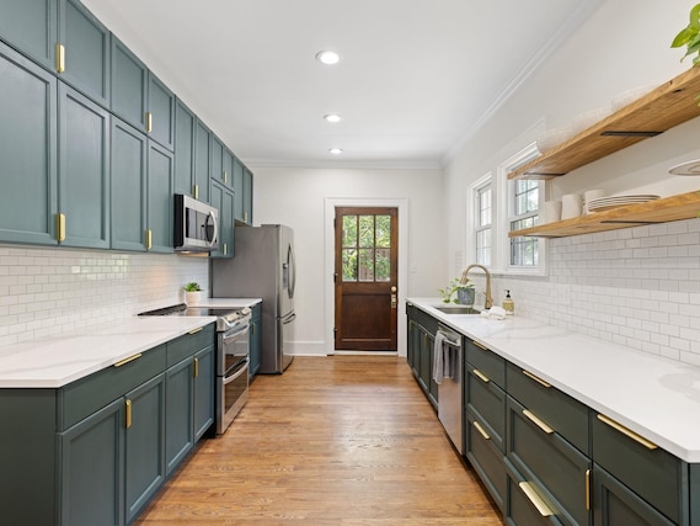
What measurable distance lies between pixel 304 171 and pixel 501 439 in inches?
173

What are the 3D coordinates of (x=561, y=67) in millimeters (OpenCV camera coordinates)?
(1305, -1206, 2477)

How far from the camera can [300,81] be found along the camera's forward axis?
10.3ft

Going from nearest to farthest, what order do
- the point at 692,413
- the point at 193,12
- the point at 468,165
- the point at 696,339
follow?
1. the point at 692,413
2. the point at 696,339
3. the point at 193,12
4. the point at 468,165

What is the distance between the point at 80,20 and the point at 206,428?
2467mm

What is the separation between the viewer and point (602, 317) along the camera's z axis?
2.09 metres

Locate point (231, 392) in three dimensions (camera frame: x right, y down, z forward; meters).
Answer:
(-0.93, 1.01, 3.13)

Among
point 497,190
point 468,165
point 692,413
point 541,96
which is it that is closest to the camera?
point 692,413

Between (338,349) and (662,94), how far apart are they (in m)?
4.76

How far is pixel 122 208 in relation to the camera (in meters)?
2.26

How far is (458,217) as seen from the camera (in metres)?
4.76

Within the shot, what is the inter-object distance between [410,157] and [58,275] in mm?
4141

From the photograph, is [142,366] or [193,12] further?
[193,12]

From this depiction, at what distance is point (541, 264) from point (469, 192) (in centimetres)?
181

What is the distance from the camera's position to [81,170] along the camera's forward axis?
75.0 inches

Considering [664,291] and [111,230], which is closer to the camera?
[664,291]

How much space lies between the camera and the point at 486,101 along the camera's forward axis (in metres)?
3.46

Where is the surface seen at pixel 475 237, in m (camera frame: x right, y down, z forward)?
(1.34, -0.28, 4.30)

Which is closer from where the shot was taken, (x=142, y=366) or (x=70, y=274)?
(x=142, y=366)

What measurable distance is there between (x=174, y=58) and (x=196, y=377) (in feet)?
7.13

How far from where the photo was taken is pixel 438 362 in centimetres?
279

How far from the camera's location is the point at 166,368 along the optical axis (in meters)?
2.16

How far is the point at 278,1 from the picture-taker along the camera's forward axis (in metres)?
2.18
